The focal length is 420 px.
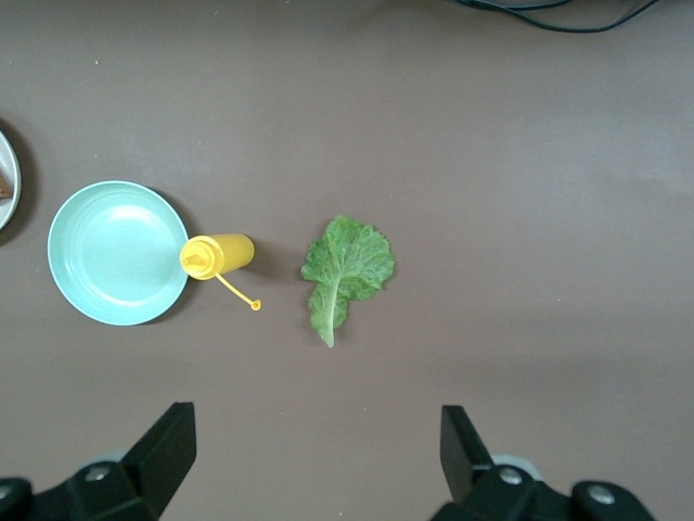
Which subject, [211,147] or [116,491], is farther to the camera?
[211,147]

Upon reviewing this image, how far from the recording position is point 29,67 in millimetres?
573

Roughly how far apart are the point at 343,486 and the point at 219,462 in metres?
0.188

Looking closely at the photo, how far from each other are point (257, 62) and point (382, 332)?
0.409m

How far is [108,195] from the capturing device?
1.888ft

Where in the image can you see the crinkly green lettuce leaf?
(344, 268)

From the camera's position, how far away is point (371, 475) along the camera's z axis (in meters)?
0.619

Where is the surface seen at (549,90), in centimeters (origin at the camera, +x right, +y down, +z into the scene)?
(26.8, -23.0, 55.8)

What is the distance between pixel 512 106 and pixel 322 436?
53.5cm

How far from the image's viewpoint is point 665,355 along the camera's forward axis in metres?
0.590

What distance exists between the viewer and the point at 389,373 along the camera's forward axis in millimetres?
603

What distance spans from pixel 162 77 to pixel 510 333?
0.600 meters

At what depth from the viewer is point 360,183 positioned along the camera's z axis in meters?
0.578

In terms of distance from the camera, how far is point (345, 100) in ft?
1.860

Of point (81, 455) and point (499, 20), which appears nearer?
point (499, 20)

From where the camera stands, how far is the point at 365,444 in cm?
61.4

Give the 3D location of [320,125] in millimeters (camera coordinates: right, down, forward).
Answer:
(-40, -187, 571)
